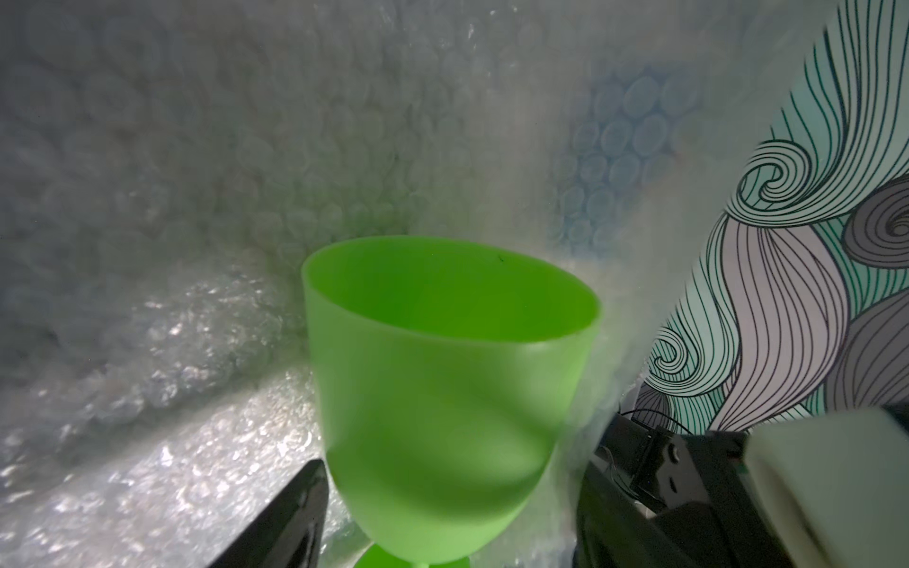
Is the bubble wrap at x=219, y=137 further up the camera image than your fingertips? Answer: yes
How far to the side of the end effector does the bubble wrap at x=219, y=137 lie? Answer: 6.0 centimetres left
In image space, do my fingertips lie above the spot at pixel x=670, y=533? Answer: yes
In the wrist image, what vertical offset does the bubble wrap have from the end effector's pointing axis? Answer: 8.4 centimetres up
